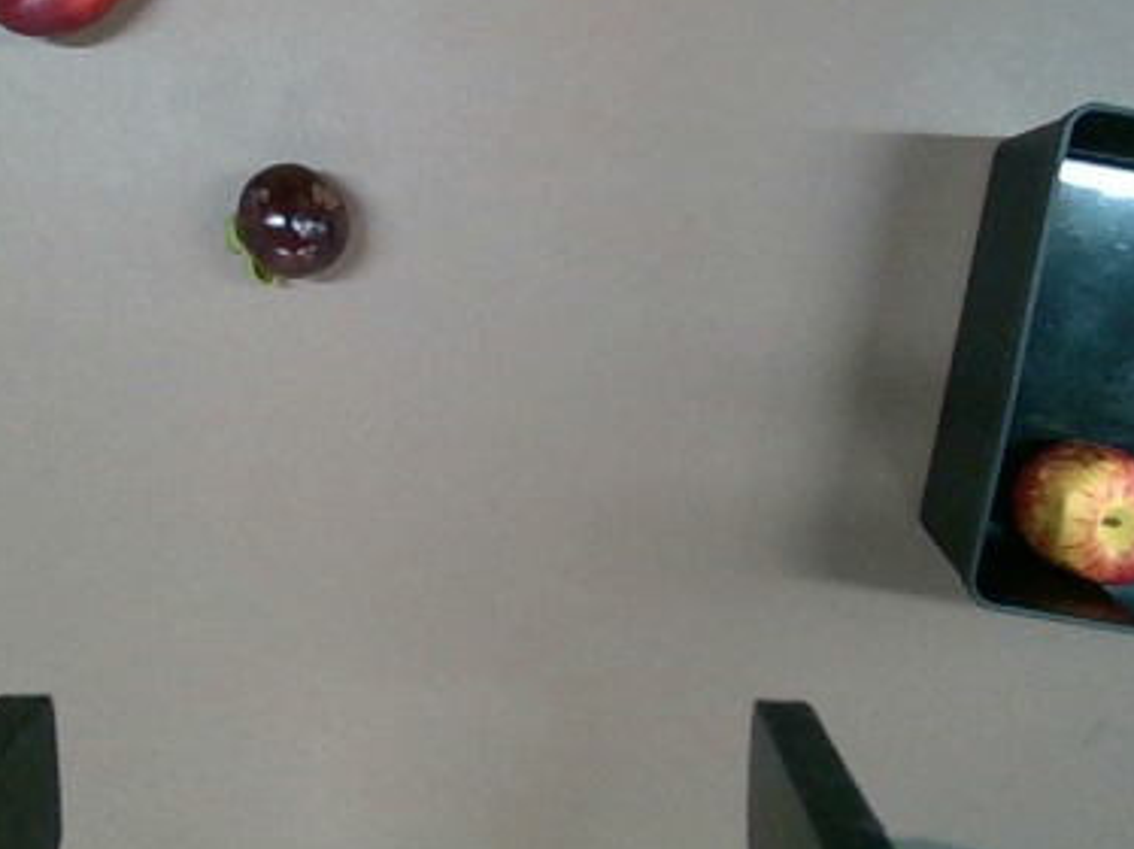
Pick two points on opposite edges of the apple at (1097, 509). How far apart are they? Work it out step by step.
Real span ≈ 6.4 cm
Edges: (1068, 567), (1125, 454)
Apparent span = √((1125 − 1068)² + (567 − 454)²) = 127 px
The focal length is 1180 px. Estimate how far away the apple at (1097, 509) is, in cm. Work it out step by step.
Distance from the camera = focal length × real span / apparent span = 1180 × 6.4 / 127 = 59.5 cm
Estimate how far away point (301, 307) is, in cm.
66.2
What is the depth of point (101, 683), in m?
0.689
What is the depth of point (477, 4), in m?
0.641
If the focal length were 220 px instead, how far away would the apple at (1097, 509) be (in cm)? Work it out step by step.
Distance from the camera = focal length × real span / apparent span = 220 × 6.4 / 127 = 11.1 cm
